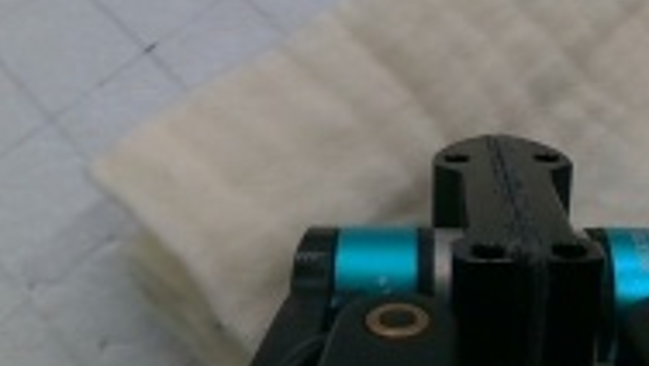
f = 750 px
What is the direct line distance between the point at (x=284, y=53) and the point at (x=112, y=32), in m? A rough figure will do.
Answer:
0.04
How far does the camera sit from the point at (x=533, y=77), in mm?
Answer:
116
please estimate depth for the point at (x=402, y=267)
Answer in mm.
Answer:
82
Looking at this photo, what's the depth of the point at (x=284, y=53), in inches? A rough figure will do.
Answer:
5
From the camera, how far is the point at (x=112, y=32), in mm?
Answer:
138
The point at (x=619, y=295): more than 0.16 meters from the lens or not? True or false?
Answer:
False.
